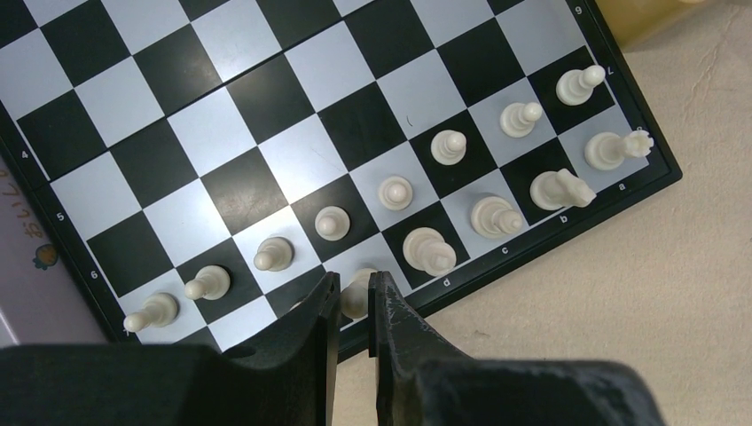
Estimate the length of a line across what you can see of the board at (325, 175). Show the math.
Physical size ≈ 31.5 cm
Edge pixels: (18, 175), (680, 175)
Size in pixels = 680 − 18 = 662 px
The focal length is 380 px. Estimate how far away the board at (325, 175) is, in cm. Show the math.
Depth = focal length × physical size ÷ size in pixels = 380 × 31.5 ÷ 662 = 18.1 cm
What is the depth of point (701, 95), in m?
0.19
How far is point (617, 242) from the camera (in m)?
0.20
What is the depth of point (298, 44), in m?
0.18
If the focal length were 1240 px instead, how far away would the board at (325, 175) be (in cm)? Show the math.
Depth = focal length × physical size ÷ size in pixels = 1240 × 31.5 ÷ 662 = 59.0 cm
